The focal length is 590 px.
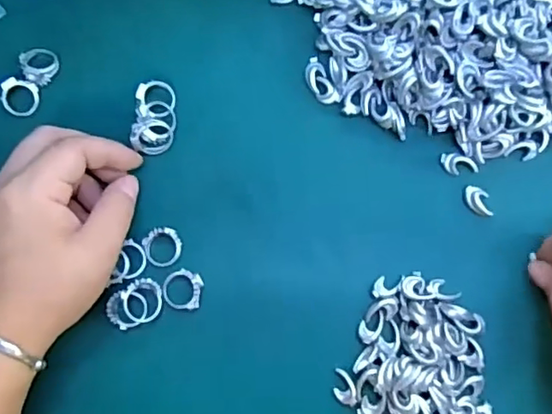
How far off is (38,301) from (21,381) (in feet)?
0.15

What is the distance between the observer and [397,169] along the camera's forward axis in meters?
0.34

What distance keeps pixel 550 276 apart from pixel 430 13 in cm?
15.6

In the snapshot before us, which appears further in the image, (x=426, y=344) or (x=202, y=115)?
(x=202, y=115)

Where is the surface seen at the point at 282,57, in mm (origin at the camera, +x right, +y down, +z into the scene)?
(4, -88, 359)

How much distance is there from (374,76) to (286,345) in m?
0.16

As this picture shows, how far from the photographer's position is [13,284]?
28.2 cm

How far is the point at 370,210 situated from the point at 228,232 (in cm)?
8.2

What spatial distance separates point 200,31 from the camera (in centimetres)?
36.4

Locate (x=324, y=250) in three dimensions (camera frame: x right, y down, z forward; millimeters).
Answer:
(28, 25, 335)

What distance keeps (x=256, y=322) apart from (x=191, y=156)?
0.10m

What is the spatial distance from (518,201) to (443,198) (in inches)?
1.66

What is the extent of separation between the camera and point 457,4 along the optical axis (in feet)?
1.08

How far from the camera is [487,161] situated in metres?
0.34

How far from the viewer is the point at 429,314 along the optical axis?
0.32m

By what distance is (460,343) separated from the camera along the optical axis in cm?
32.0

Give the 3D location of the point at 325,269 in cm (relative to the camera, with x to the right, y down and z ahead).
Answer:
(2.8, 3.6, 33.3)

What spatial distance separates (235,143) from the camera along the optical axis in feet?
1.14

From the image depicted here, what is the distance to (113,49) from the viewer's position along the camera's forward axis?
360 mm

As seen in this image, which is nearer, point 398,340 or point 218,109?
point 398,340
